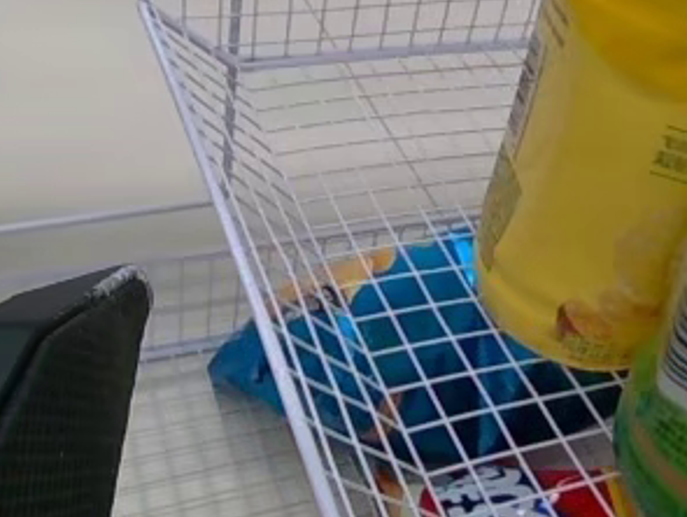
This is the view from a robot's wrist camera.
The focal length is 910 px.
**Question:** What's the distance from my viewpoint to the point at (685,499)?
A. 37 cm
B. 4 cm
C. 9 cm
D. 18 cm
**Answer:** D.

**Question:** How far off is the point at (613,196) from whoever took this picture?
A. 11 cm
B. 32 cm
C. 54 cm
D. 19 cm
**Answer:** D.

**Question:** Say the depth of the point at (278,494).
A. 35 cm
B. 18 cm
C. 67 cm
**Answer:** A.

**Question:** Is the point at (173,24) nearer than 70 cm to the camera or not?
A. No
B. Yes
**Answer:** B.

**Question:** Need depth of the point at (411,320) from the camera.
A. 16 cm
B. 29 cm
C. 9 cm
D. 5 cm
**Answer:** B.

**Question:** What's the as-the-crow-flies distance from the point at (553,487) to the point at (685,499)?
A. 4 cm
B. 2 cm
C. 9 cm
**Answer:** C.

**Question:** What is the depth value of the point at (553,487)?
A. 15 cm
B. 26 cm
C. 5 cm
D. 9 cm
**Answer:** B.

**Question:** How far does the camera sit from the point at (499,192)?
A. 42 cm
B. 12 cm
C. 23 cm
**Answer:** C.

